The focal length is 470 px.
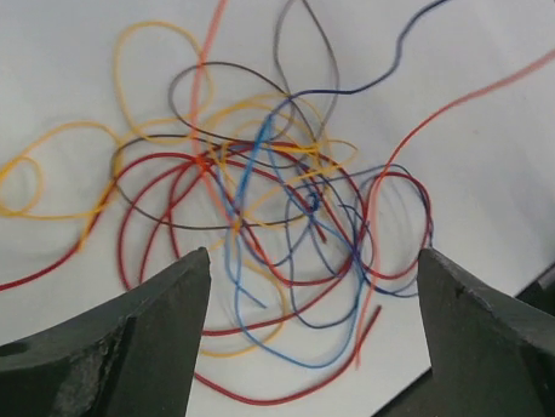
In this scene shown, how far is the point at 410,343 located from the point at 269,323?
129 mm

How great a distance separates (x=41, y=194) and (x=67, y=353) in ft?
0.921

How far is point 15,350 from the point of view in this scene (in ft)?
0.257

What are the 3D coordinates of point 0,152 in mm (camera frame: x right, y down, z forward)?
(-181, -37, 323)

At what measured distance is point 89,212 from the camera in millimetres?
330

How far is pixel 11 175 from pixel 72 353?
0.942ft

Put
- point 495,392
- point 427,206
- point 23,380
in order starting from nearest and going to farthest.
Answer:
point 23,380 < point 495,392 < point 427,206

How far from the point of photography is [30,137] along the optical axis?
332mm

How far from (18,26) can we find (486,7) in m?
0.498

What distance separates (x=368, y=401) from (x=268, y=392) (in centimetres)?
8.5

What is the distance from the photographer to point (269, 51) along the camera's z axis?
1.384 ft

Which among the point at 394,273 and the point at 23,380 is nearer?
the point at 23,380

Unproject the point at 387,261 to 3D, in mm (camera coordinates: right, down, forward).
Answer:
(96, 46, 409)

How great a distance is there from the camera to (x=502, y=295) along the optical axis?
0.102 meters

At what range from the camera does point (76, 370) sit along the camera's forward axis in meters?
0.072

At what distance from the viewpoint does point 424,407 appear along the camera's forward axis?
0.379 m

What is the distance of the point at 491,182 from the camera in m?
0.480

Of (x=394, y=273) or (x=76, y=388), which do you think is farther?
(x=394, y=273)

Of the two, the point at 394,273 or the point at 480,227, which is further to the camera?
the point at 480,227

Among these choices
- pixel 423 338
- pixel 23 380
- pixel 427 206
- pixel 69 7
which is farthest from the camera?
pixel 427 206

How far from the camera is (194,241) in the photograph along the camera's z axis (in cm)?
35.3

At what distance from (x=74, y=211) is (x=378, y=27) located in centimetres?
34.0

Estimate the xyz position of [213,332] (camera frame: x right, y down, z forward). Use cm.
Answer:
(-4.4, 8.7, 33.9)
